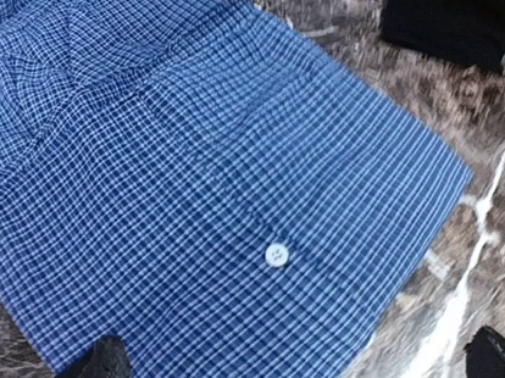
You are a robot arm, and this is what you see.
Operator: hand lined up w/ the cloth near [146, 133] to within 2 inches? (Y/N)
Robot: N
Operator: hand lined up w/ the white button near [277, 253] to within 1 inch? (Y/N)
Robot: N
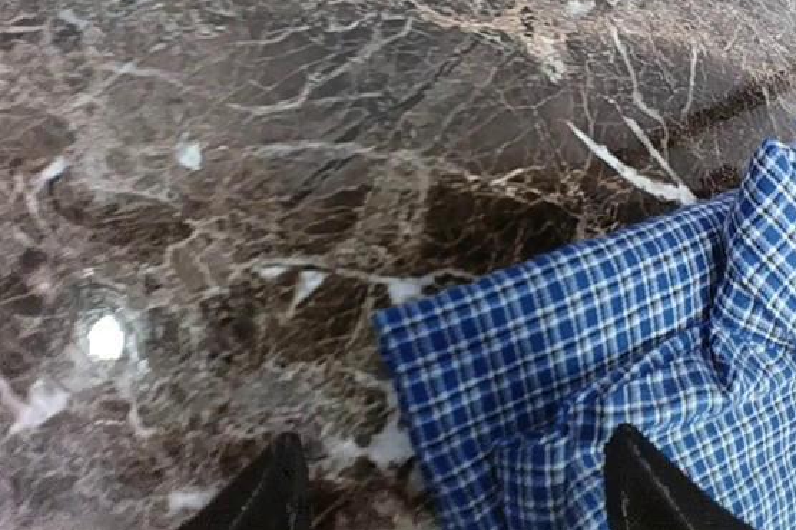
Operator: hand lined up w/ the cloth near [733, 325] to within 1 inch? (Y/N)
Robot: N
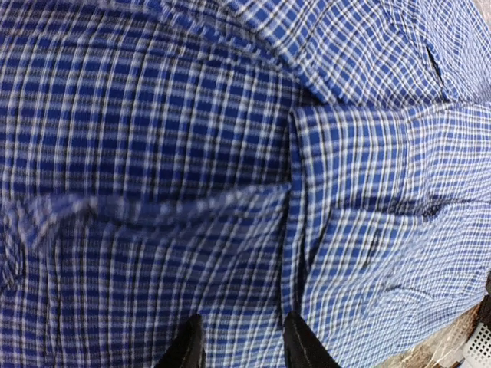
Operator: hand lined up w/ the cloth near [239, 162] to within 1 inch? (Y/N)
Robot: N
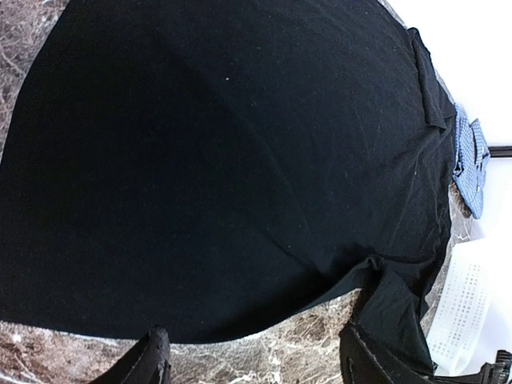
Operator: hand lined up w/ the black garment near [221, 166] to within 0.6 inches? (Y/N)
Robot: N
